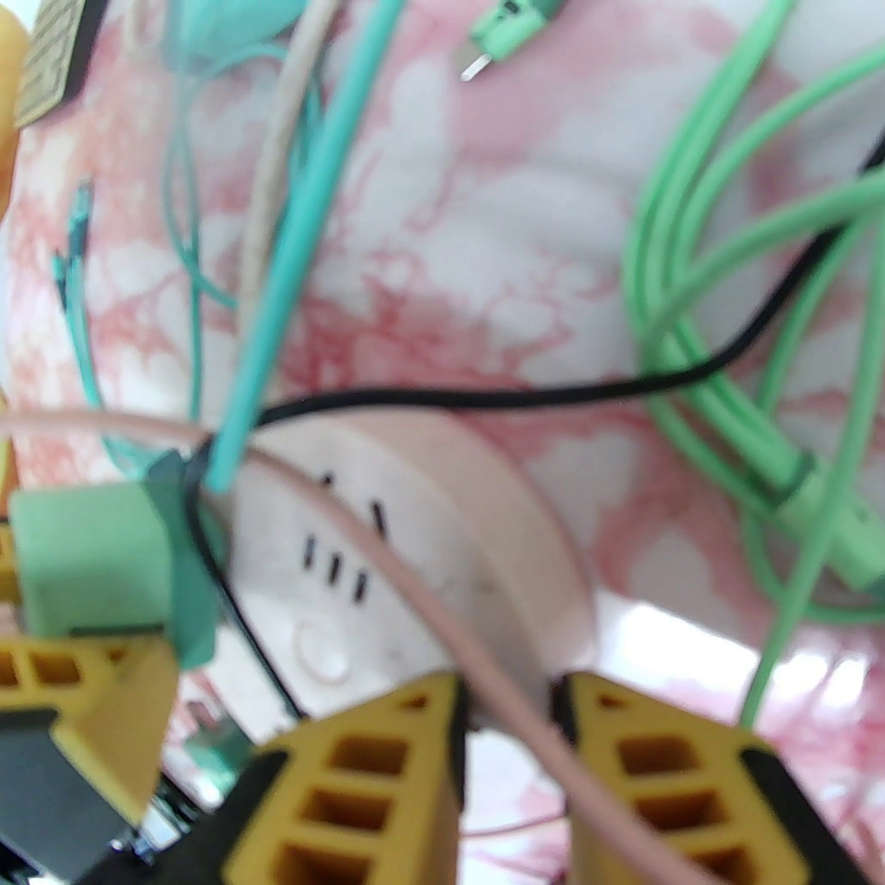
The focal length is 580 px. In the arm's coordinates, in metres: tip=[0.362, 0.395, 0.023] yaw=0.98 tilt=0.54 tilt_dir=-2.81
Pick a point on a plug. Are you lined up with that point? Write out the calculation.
Plug: at (84, 552)
Where the gripper would land: (530, 707)
Error right in the image ~ -0.067 m
Error up in the image ~ 0.028 m
Image right, in the arm's axes = (cos(yaw), sin(yaw)) = (cos(0.98), sin(0.98)) = (0.557, 0.830)
Image up, in the arm's axes = (-sin(yaw), cos(yaw)) = (-0.830, 0.557)
Move = error right * image right + error up * image up = -0.067 * (0.557, 0.830) + 0.028 * (-0.830, 0.557) = (-0.061, -0.040) m
New position = tip + move = (0.362, 0.395) + (-0.061, -0.040) = (0.301, 0.355) m
Length of the move = sqrt((-0.061)**2 + (-0.040)**2) = 0.073 m
Lined up (within 0.02 m)? 0.073 >= 0.02, so no
